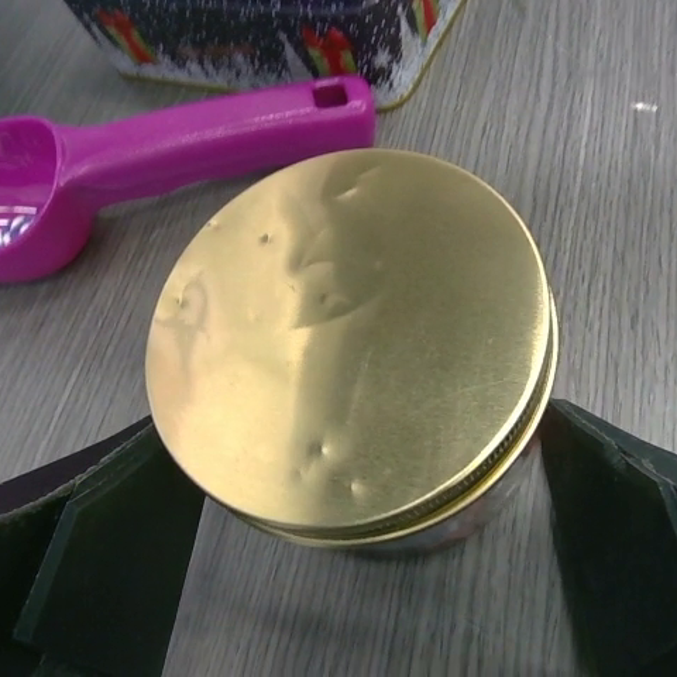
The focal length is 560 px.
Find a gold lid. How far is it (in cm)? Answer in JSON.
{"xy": [349, 346], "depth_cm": 10.0}
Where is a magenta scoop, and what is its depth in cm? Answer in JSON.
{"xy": [26, 182], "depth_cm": 21.7}
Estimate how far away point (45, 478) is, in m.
0.089
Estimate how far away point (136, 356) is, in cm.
19.8
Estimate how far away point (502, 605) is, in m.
0.137
